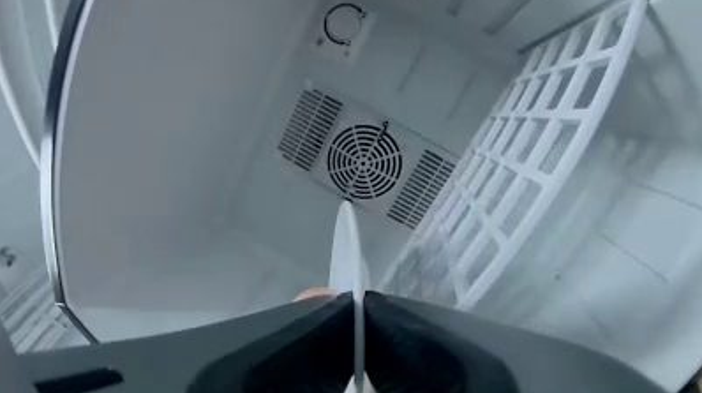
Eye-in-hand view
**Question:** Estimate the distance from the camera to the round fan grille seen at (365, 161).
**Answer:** 27.8 cm

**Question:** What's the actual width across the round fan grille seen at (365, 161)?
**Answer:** 7.8 cm

